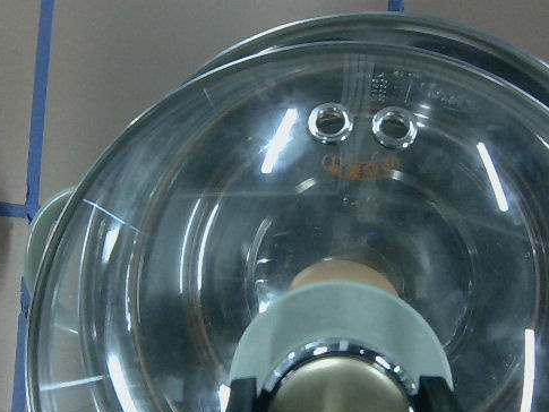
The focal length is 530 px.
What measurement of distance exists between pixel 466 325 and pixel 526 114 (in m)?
0.117

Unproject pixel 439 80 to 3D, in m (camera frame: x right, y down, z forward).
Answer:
(0.064, -0.048, 0.202)

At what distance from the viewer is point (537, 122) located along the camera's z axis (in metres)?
0.192

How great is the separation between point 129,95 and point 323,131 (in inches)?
7.43

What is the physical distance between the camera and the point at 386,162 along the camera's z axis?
24.2cm

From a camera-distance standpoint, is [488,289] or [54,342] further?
[488,289]

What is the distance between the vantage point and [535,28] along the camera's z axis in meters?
0.326

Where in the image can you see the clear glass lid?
(215, 230)

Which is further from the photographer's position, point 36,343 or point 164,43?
point 164,43

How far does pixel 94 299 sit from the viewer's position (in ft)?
0.732

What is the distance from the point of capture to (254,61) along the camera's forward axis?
0.204 meters

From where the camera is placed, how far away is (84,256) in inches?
8.57

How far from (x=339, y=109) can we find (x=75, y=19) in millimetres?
245

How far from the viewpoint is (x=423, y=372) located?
0.518ft

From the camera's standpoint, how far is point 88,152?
0.374 m

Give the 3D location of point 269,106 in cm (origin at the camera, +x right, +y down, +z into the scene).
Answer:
(-0.2, -4.1, 22.1)

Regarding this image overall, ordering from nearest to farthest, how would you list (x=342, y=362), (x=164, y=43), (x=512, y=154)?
(x=342, y=362) → (x=512, y=154) → (x=164, y=43)

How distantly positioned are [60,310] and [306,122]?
128mm
